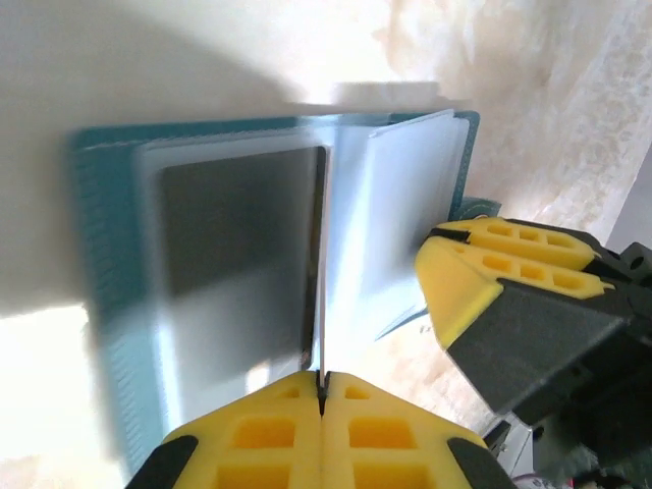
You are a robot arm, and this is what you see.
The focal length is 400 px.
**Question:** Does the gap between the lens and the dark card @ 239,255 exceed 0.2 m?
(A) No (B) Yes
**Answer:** (A) No

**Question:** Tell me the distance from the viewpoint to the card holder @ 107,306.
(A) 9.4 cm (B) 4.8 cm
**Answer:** (A) 9.4 cm

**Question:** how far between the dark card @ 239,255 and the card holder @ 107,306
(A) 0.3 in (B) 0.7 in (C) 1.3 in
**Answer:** (C) 1.3 in

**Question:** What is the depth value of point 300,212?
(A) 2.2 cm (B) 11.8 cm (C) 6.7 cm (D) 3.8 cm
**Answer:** (B) 11.8 cm

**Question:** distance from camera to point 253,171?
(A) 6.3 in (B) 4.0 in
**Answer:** (B) 4.0 in

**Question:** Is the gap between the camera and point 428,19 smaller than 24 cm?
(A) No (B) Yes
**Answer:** (B) Yes

